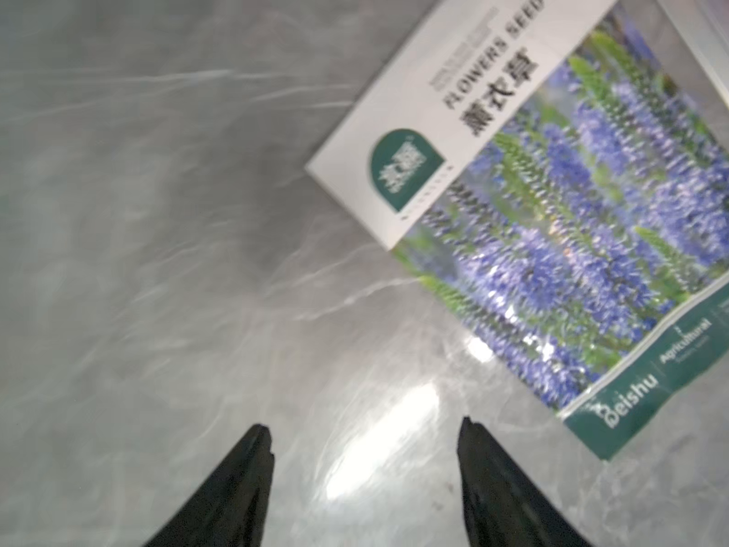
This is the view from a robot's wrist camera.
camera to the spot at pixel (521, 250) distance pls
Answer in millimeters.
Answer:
Approx. 121 millimeters
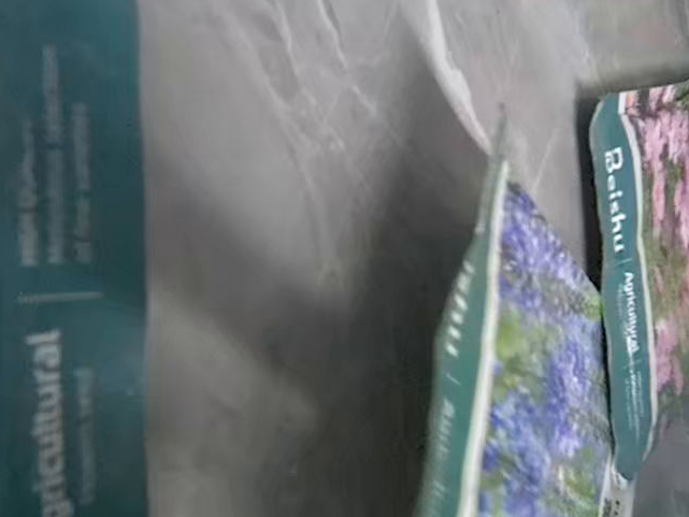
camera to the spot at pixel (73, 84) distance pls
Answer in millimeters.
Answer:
Approx. 89 millimeters
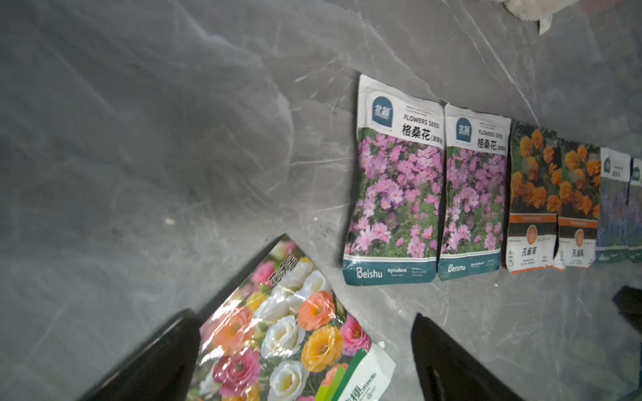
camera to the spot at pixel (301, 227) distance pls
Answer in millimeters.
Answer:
Approx. 186 millimeters
